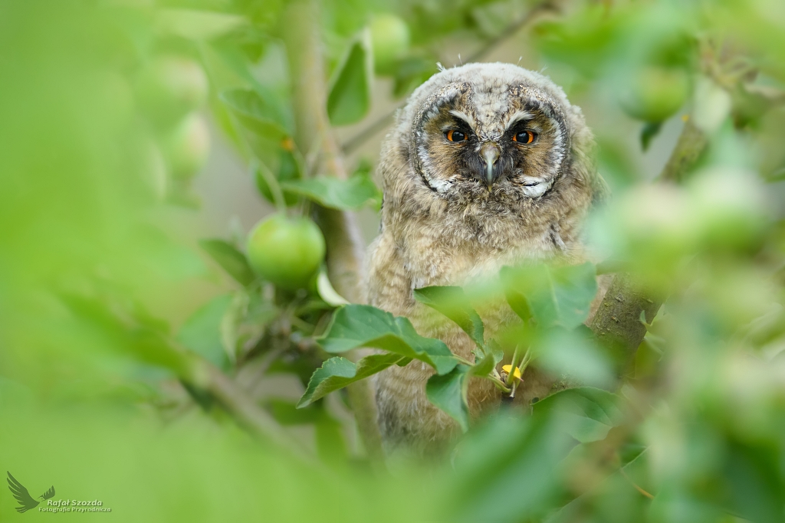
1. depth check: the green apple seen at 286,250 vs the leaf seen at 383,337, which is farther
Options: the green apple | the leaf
the green apple
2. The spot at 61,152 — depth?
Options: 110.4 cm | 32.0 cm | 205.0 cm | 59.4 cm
32.0 cm
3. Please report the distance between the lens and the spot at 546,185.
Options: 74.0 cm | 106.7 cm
74.0 cm
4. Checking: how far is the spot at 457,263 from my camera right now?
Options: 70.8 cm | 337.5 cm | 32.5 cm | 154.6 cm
70.8 cm
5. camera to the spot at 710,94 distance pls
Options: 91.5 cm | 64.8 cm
64.8 cm
